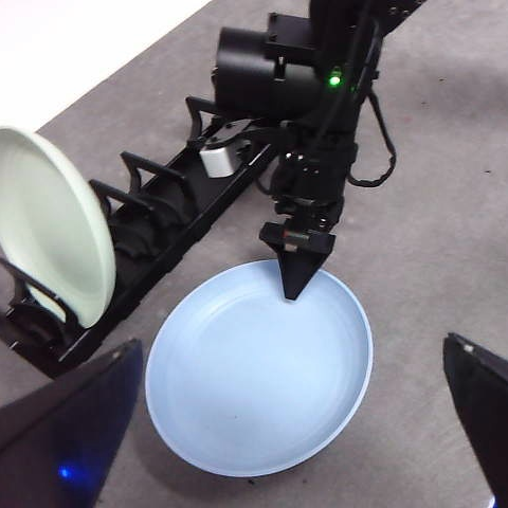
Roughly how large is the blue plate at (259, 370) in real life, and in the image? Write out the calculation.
True size ~ 18.4 cm
Opposite edges: (234, 476), (279, 276)
Apparent size = sqrt((279 - 234)**2 + (476 - 276)**2) = 205 px
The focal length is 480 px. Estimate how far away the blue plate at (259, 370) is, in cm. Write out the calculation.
Distance = focal length * true size / apparent size = 480 * 18.4 / 205 = 43.1 cm
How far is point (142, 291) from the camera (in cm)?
50.7
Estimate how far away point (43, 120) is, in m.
0.78
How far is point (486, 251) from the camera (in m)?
0.46
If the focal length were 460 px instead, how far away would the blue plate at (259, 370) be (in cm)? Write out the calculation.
Distance = focal length * true size / apparent size = 460 * 18.4 / 205 = 41.3 cm
